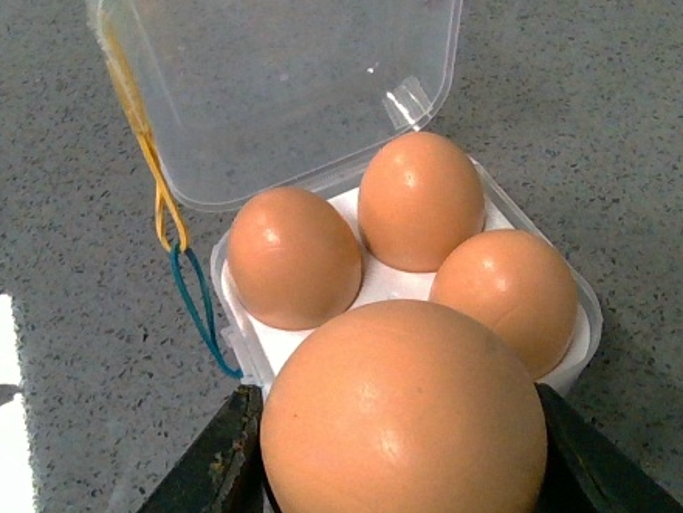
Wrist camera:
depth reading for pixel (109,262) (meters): 0.25
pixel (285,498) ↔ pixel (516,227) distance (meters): 0.14
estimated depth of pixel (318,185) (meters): 0.22
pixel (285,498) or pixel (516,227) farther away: pixel (516,227)
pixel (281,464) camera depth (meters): 0.08
